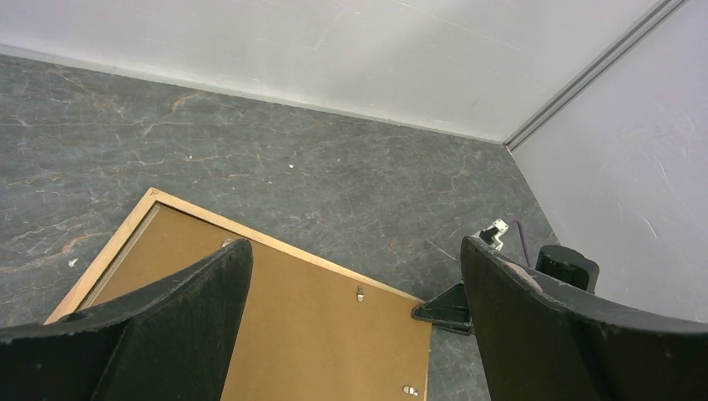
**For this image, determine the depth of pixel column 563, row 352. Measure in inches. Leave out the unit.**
3.0

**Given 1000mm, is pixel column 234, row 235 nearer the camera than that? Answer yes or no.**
yes

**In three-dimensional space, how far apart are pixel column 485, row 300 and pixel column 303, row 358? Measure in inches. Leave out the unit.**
14.5

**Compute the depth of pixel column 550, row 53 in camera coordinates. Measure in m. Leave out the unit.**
0.779

